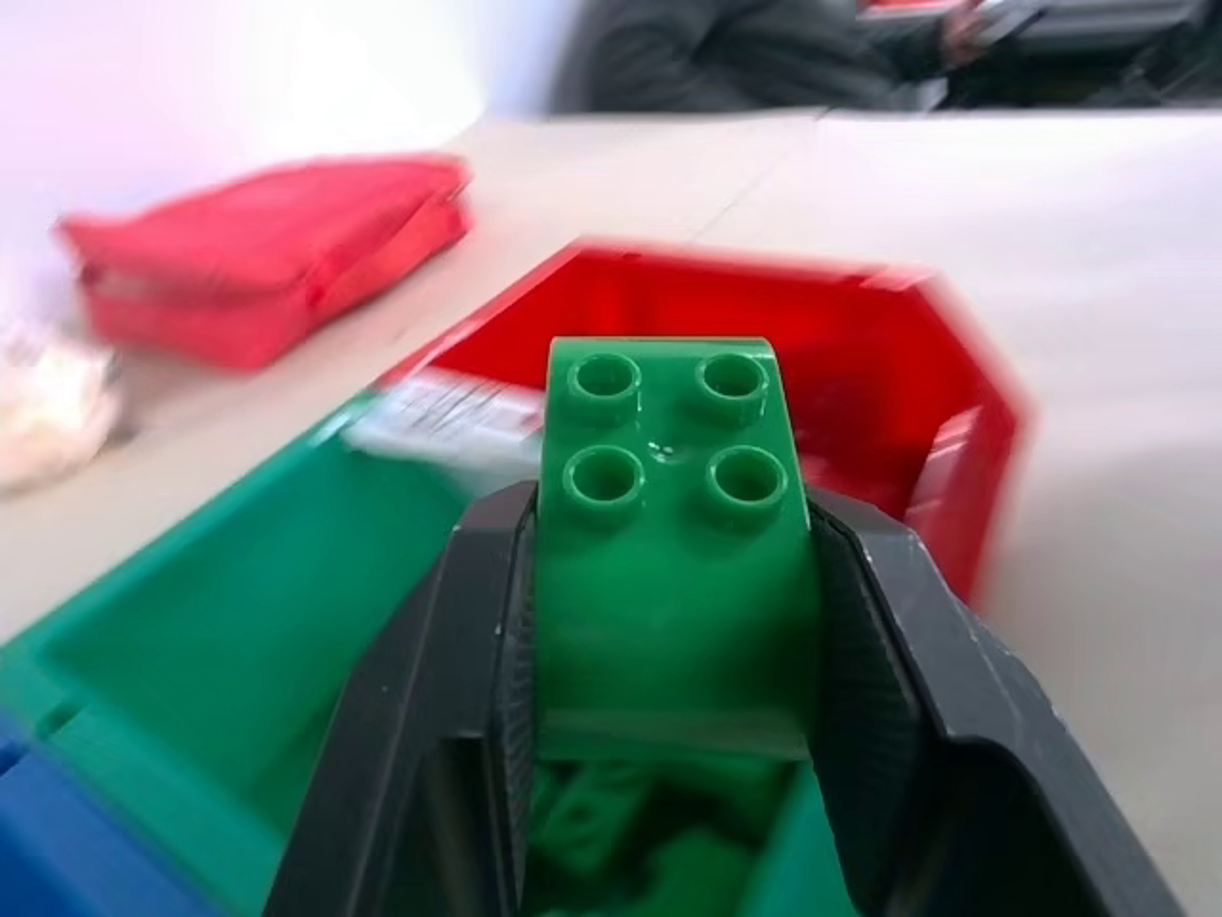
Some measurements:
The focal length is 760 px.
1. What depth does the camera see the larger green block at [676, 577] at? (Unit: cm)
7.8cm.
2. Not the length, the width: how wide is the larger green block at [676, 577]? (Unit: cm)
2.9cm.
